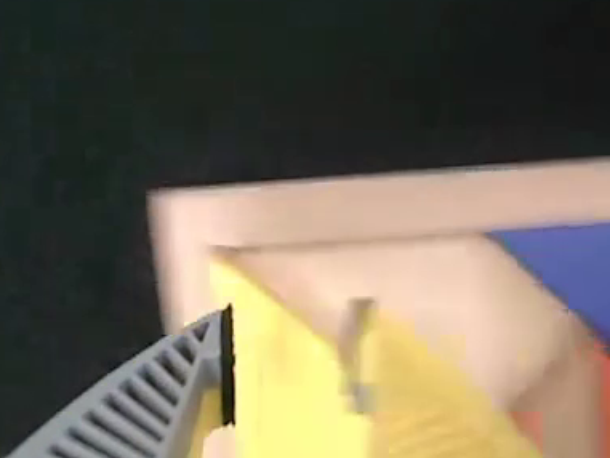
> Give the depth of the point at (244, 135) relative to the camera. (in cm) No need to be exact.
13
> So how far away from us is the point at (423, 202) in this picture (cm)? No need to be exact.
13
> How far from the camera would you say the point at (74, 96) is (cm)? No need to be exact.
13
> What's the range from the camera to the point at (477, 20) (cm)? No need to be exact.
13
